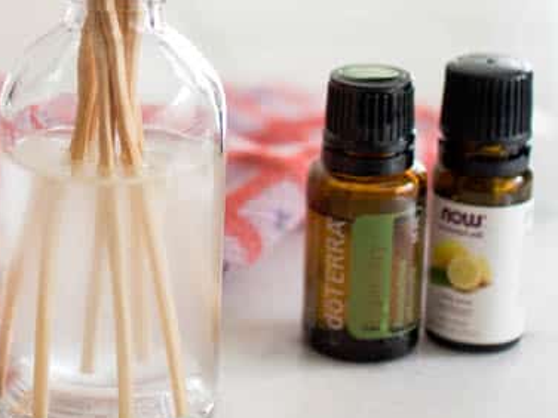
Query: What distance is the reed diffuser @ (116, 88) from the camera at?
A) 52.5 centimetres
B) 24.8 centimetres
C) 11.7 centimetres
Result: A) 52.5 centimetres
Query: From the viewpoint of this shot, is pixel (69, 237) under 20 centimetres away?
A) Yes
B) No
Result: B) No
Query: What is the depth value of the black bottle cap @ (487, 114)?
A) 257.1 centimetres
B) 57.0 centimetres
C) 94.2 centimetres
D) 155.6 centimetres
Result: B) 57.0 centimetres
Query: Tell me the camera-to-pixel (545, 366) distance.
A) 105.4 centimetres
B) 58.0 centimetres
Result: B) 58.0 centimetres
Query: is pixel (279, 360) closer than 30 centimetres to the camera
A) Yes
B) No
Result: B) No
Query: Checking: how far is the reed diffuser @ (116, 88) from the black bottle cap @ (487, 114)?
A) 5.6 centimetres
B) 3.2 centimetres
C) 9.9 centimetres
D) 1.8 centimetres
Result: C) 9.9 centimetres
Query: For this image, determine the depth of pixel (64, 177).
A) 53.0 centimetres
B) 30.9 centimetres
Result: A) 53.0 centimetres
